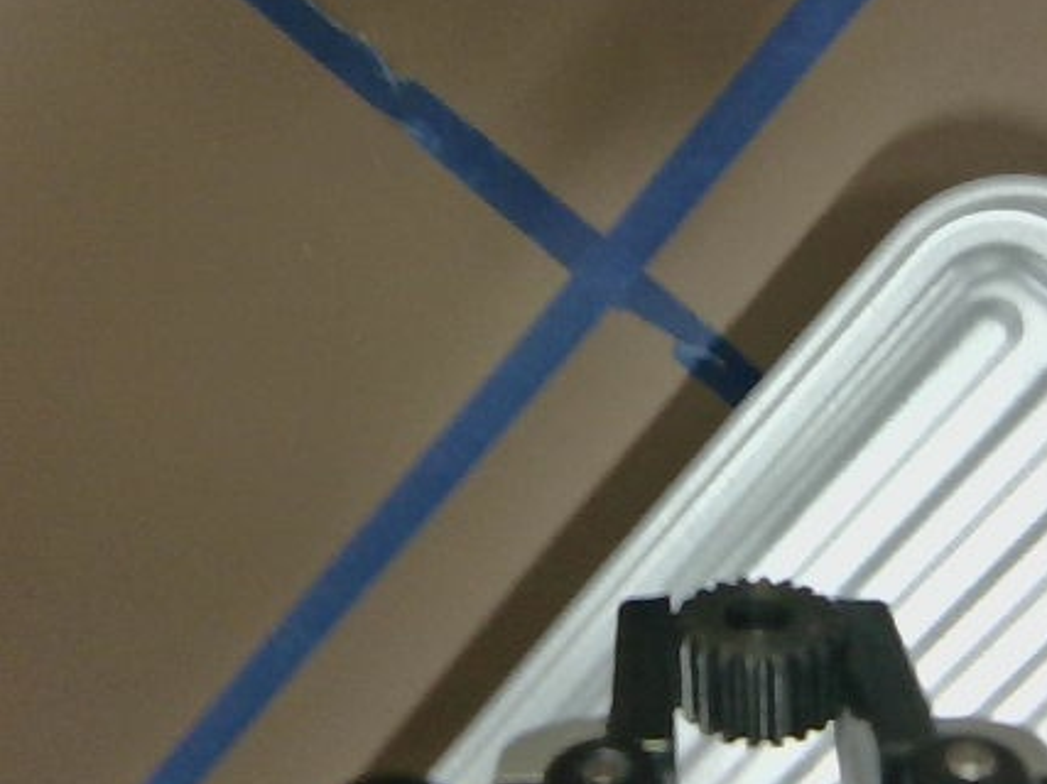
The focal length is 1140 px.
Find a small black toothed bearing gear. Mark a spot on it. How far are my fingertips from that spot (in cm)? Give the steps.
Where the fingertips would meet: pixel (753, 672), depth ≈ 16.0 cm
Small black toothed bearing gear: pixel (758, 640), depth ≈ 14.3 cm
Ahead = object depth - fingertip depth = 14.3 - 16.0 = -1.7 cm
Right of the fingertips ≈ -0.1 cm
Down from the fingertips ≈ -1.0 cm
Distance = √(ahead² + right² + down²) = √((-1.7)² + (-0.1)² + (-1.0)²) = 2.0 cm
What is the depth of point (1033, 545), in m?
0.229
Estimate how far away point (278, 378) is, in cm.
23.3
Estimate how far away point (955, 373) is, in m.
0.220
